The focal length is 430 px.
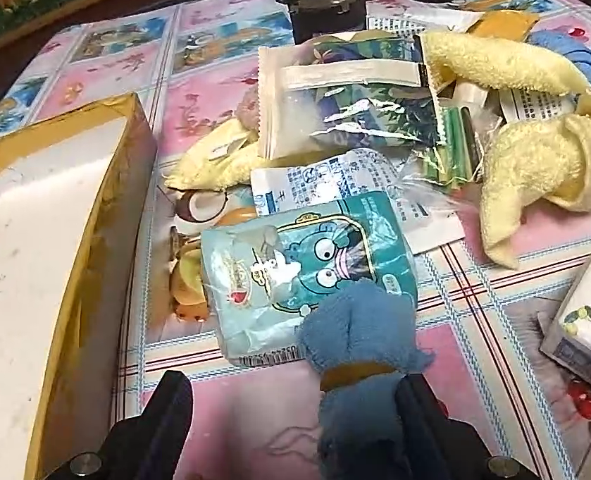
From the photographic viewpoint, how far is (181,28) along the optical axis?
492 mm

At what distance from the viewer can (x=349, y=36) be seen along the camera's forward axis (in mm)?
217

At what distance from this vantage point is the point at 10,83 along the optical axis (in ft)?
1.596

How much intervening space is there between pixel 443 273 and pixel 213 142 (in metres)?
0.158

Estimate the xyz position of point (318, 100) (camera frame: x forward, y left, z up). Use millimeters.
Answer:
(200, -11, 67)

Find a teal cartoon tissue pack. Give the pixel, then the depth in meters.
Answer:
[298, 267], 0.162 meters

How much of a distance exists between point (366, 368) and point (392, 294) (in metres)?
0.032

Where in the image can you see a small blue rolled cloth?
(358, 374)

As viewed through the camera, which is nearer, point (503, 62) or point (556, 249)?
point (556, 249)

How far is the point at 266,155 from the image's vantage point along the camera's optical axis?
0.206 meters

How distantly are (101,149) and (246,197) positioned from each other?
0.400ft

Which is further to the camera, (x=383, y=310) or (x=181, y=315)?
(x=181, y=315)

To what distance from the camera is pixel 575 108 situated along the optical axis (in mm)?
201

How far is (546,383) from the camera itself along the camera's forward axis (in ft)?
0.446

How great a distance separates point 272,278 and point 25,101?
434 millimetres

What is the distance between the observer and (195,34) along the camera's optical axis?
0.462 metres

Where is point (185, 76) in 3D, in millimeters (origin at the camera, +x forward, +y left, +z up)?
(368, 99, 150)

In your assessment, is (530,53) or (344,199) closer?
(344,199)

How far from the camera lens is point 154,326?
18.3cm
